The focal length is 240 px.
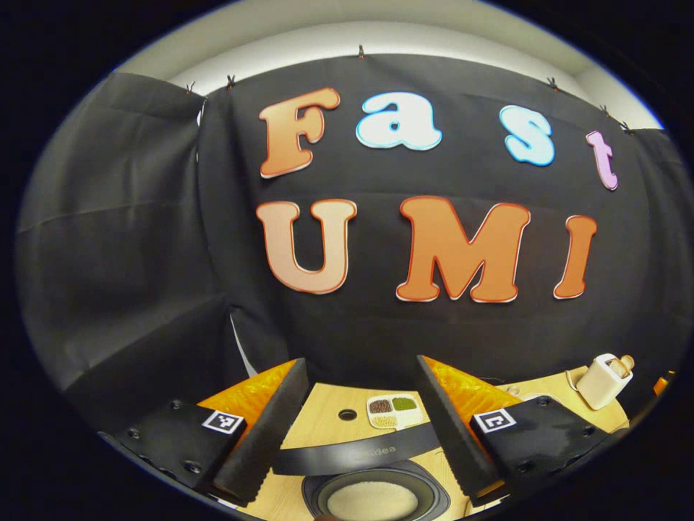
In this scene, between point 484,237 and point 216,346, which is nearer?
point 484,237

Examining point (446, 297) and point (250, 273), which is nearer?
point (446, 297)

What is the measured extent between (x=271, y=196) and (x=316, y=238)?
22.0 centimetres

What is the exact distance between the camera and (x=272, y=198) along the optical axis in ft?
2.241

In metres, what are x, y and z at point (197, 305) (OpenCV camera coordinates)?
(-0.515, 0.172, 0.660)

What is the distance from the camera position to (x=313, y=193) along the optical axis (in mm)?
639

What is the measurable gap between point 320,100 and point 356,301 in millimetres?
728

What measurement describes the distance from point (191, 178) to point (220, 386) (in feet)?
2.908

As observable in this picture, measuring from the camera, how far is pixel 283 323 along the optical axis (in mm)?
830

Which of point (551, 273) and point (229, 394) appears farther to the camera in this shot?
point (551, 273)

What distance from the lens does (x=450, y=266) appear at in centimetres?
57.7

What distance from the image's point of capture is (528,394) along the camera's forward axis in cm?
48.4

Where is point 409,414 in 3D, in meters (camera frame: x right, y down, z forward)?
(0.179, 0.518, 0.520)

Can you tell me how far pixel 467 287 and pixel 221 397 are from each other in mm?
634

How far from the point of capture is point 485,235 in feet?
1.742

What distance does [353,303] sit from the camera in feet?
2.246

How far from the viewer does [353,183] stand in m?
0.601
